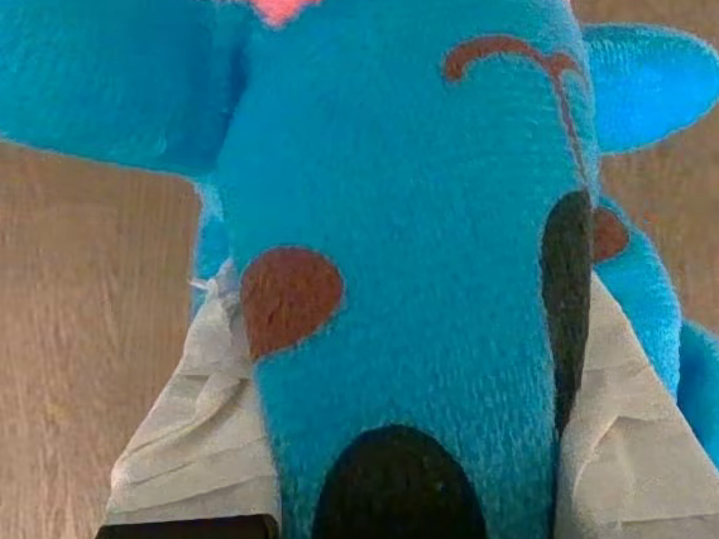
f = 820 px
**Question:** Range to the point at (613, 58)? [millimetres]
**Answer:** Roughly 155 millimetres.

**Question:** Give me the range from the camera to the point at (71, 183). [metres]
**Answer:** Roughly 0.677 metres.

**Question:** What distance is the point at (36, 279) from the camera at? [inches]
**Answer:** Roughly 26.6 inches.

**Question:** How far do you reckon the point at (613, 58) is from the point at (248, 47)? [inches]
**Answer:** Roughly 3.0 inches.

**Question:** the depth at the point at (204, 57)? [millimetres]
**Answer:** Roughly 112 millimetres.

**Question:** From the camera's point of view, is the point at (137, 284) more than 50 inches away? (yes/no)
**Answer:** No.

